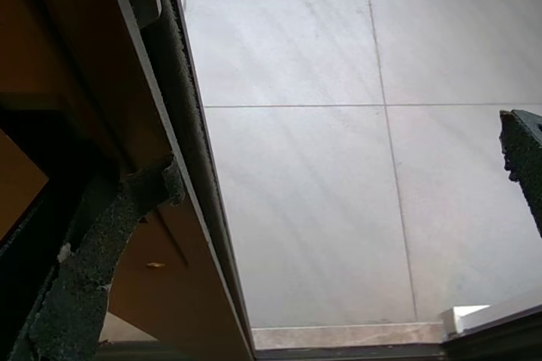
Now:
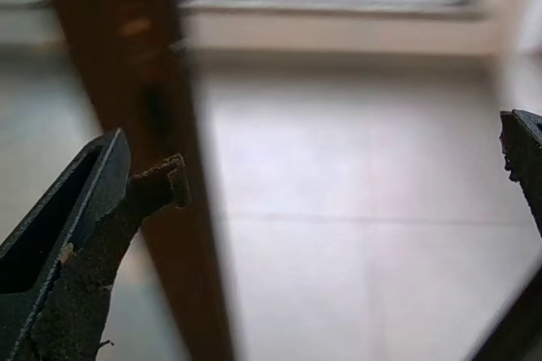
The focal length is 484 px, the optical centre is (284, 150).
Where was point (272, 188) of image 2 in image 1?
[272, 72]
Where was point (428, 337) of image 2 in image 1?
[458, 235]
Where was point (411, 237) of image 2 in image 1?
[436, 123]
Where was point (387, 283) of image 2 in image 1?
[412, 178]
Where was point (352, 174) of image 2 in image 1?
[365, 50]
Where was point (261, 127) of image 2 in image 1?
out of view
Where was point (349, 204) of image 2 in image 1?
[363, 88]
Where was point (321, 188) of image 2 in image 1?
[330, 69]
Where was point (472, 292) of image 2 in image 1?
[504, 183]
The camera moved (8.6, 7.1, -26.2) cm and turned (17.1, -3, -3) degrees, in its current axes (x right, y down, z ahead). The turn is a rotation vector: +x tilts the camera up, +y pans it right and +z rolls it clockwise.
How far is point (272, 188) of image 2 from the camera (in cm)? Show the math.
Match in image 1: (272, 72)
Lens distortion: small
Corrected for the turn = (272, 72) rotated by (-17.1, 3, 3) degrees = (298, 218)
Parallax in y = 218 - 188 = 30 px
Pixels from centre = 218 - 150 = 68 px
Depth = (focal length * move down - pixels from centre * move ahead) / parallax = (484 * 7.1 - 68 * (-26.2)) / 30 = (3436.4 - (-1781.6)) / 30 = 5218 / 30 = 173.9 cm
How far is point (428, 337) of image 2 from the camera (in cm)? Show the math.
Match in image 1: (458, 235)
Lens distortion: small
Corrected for the turn = (458, 235) rotated by (-17.1, 3, 3) degrees = (499, 413)
Parallax in y = 413 - 337 = 76 px
Pixels from centre = 413 - 150 = 263 px
Depth = (focal length * move down - pixels from centre * move ahead) / parallax = (484 * 7.1 - 263 * (-26.2)) / 76 = (3436.4 - (-6890.6)) / 76 = 10327 / 76 = 135.9 cm
